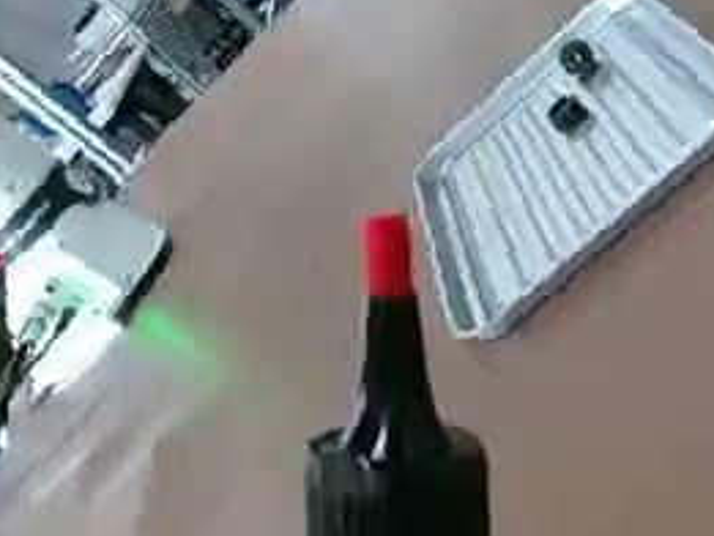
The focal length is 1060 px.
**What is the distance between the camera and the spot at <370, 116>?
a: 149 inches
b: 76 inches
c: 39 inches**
c

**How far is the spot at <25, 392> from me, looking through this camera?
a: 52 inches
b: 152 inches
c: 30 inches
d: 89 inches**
a

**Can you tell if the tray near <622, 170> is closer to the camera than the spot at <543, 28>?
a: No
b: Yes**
b

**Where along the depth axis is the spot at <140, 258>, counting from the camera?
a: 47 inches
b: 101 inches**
a

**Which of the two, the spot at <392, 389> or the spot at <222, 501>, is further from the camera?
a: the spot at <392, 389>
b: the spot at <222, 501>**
b

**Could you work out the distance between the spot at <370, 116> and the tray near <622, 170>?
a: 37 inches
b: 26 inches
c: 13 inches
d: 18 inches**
d

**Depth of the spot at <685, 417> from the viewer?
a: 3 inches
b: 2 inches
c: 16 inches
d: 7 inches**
c

